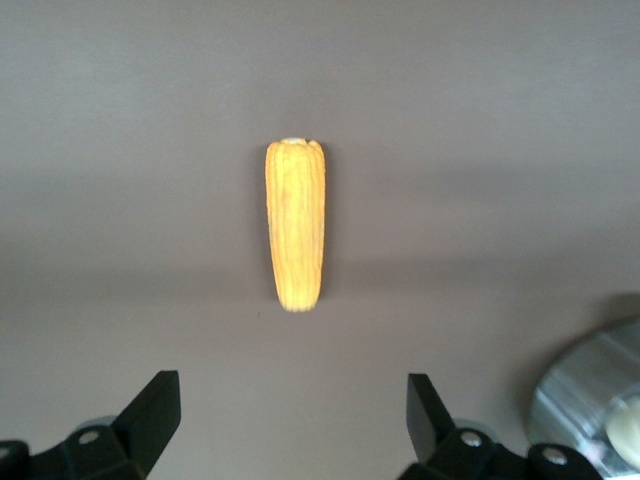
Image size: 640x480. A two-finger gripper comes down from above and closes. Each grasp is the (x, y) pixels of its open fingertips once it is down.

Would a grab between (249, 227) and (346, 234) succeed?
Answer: Yes

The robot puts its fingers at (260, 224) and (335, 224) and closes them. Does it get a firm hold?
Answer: Yes

